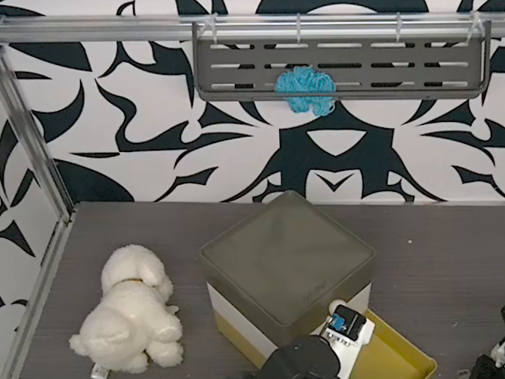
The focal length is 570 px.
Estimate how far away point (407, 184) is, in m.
1.23
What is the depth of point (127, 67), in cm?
101.4
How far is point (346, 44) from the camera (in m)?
0.96
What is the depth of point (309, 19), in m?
0.93
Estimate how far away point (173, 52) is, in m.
1.00
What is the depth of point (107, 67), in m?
1.01
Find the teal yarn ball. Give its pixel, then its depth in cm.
(301, 78), 92.7 cm
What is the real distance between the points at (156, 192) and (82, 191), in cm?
17.0
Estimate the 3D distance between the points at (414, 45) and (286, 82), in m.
0.23
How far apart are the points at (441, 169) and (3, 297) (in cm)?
90.2
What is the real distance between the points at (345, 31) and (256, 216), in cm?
33.9
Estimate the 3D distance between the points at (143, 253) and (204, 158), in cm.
26.4
